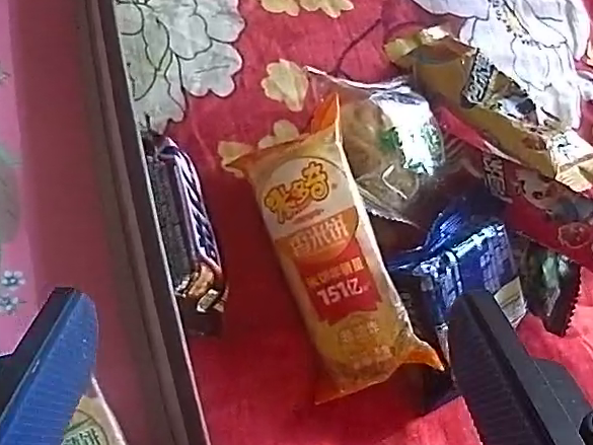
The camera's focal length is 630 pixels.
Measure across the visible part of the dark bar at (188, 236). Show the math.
Actual size ~ 7.2 cm
Endpoints: (168, 138), (209, 333)
Apparent size = sqrt((209 - 168)**2 + (333 - 138)**2) = 199 px
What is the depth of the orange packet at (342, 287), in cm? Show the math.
Actual size ~ 9.0 cm
Endpoints: (286, 140), (379, 382)
Apparent size = sqrt((379 - 286)**2 + (382 - 140)**2) = 259 px
Depth = focal length * actual size / apparent size = 630 * 9.0 / 259 = 21.9 cm
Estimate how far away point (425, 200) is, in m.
0.234
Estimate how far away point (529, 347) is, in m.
0.244
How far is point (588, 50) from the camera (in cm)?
36.5
